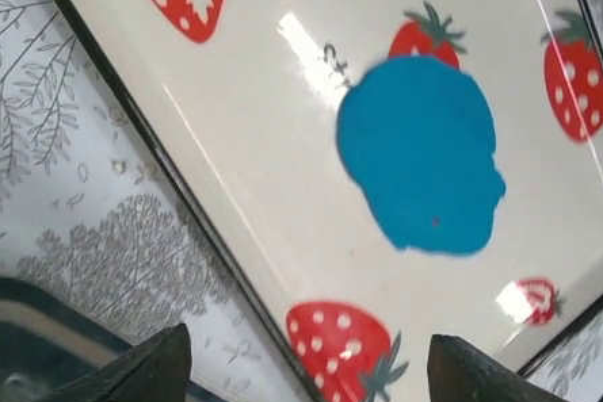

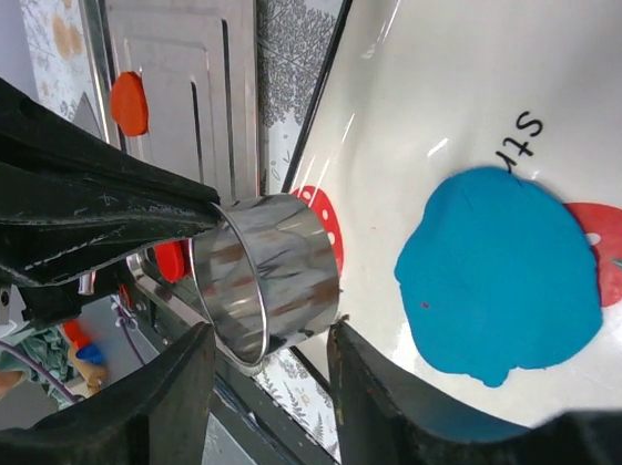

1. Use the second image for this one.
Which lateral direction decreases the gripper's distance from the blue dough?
Right.
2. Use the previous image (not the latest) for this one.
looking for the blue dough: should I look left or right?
Right.
